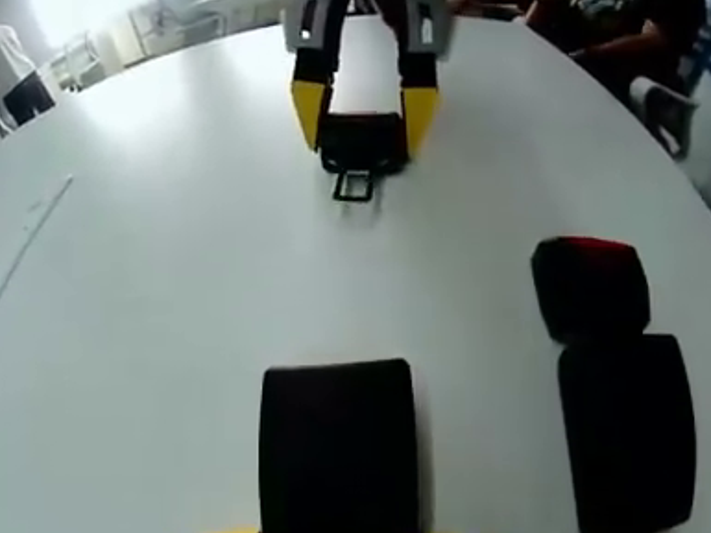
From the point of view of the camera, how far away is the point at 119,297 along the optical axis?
19.2cm

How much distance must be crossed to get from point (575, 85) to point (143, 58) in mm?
4462

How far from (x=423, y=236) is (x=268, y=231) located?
0.272 ft

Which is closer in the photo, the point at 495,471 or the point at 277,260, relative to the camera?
the point at 495,471

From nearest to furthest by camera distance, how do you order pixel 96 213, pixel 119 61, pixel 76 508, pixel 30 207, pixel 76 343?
pixel 76 508 < pixel 76 343 < pixel 96 213 < pixel 30 207 < pixel 119 61

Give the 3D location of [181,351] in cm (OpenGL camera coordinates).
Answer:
(-8.0, -3.7, -16.5)

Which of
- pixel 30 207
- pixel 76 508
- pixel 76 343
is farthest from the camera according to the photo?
pixel 30 207

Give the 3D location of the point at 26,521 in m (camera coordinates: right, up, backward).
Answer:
(-0.163, -0.114, -0.108)

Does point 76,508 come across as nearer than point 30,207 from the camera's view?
Yes

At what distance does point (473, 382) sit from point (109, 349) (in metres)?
0.176

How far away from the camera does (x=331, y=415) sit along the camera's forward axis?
10.7cm

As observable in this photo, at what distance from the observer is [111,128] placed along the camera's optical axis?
0.377 metres

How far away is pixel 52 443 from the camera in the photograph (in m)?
0.136

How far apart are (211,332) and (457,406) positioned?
0.113 metres

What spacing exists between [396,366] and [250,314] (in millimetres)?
83

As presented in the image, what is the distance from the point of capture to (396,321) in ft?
0.545

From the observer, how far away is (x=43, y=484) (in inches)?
4.79

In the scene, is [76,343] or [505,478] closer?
[505,478]

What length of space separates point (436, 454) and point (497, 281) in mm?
87

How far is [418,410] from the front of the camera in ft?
0.456

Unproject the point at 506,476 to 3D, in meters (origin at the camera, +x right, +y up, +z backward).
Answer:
(0.057, -0.073, -0.119)

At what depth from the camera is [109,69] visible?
3205 mm

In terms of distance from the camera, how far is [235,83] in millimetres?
384
